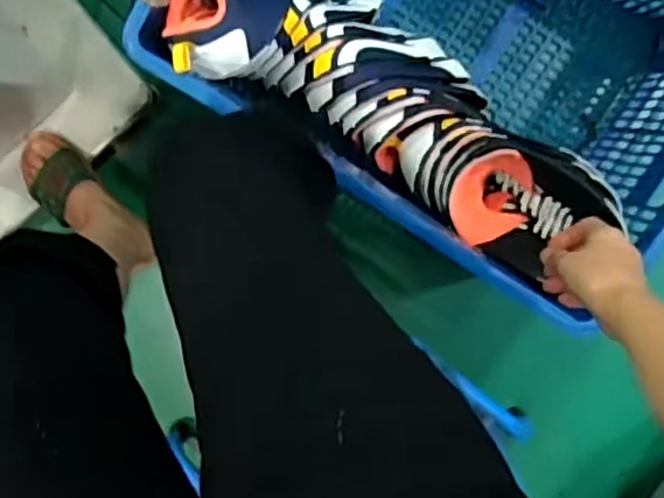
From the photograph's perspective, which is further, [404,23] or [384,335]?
[404,23]

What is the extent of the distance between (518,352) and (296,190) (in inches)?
25.83

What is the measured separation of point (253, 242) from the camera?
0.481 meters

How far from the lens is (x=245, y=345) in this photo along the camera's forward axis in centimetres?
47.5

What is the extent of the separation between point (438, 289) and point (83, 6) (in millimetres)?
656

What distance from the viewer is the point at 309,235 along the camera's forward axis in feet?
1.612

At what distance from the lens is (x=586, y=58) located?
99.5 cm

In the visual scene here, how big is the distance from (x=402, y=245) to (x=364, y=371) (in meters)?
0.543

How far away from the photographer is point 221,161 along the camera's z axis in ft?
1.613

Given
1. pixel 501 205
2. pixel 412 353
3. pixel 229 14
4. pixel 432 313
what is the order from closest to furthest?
pixel 412 353 → pixel 229 14 → pixel 501 205 → pixel 432 313

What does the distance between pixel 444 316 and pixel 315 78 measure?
0.398 m

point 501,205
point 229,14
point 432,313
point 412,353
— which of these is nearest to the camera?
point 412,353

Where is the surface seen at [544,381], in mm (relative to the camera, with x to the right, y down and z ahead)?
(307, 193, 1056)

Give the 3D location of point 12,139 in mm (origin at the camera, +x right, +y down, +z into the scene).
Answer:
(-449, -154, 949)

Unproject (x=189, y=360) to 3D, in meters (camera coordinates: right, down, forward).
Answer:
(-0.104, 0.081, 0.506)

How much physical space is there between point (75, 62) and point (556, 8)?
67.2 cm

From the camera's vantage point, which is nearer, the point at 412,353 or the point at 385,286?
the point at 412,353

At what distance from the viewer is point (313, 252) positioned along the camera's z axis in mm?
488

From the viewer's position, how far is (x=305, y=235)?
49.0cm

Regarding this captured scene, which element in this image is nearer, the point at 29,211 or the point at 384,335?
the point at 384,335

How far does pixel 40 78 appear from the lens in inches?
37.42

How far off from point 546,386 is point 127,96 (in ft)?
2.402

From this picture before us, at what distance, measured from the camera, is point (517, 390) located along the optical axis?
1059 mm
